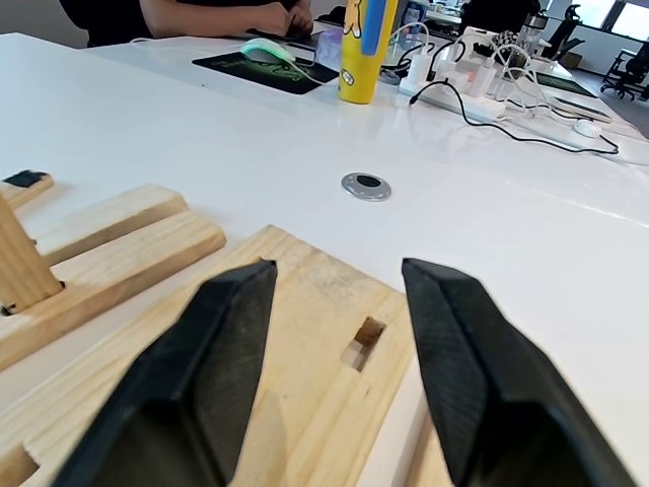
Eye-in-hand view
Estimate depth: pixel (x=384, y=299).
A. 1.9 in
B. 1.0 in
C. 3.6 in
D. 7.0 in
D
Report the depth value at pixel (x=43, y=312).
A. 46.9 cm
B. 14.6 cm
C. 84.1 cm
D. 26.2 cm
B
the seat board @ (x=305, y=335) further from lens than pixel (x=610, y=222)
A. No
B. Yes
A
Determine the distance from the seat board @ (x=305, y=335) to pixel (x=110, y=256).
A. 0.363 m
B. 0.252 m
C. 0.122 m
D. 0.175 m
C
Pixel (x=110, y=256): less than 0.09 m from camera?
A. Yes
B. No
B
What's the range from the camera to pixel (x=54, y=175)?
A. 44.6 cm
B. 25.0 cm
B
